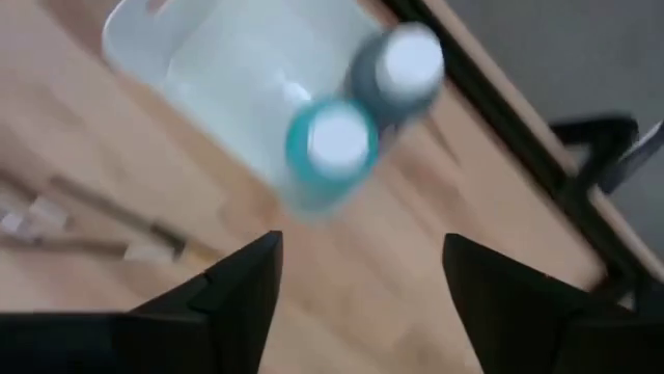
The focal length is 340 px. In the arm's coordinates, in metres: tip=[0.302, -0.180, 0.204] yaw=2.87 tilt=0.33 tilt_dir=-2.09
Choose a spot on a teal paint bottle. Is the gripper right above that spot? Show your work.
Teal paint bottle: at (331, 145)
Where the gripper would land: (324, 199)
Error right in the image ≈ -0.007 m, ignoring height (the point only appears right of the landing spot because of the viewpoint)
Error up in the image ≈ 0.036 m
Image right, in the arm's axes = (cos(yaw), sin(yaw)) = (cos(2.87), sin(2.87)) = (-0.963, 0.268)
Image up, in the arm's axes = (-sin(yaw), cos(yaw)) = (-0.268, -0.963)
Move = error right · image right + error up · image up = -0.007 · (-0.963, 0.268) + 0.036 · (-0.268, -0.963) = (-0.003, -0.037) m
New position = tip + move = (0.302, -0.180) + (-0.003, -0.037) = (0.299, -0.217) m
Length of the move = √((-0.003)² + (-0.037)²) = 0.037 m
Lined up (within 0.02 m)? 0.037 ≥ 0.02, so no
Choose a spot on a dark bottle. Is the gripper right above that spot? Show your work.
Dark bottle: at (399, 63)
Where the gripper would land: (324, 199)
Error right in the image ≈ 0.023 m
Error up in the image ≈ 0.074 m
Image right, in the arm's axes = (cos(yaw), sin(yaw)) = (cos(2.87), sin(2.87)) = (-0.963, 0.268)
Image up, in the arm's axes = (-sin(yaw), cos(yaw)) = (-0.268, -0.963)
Move = error right · image right + error up · image up = 0.023 · (-0.963, 0.268) + 0.074 · (-0.268, -0.963) = (-0.042, -0.065) m
New position = tip + move = (0.302, -0.180) + (-0.042, -0.065) = (0.260, -0.245) m
Length of the move = √((-0.042)² + (-0.065)²) = 0.077 m
Lined up (within 0.02 m)? 0.077 ≥ 0.02, so no
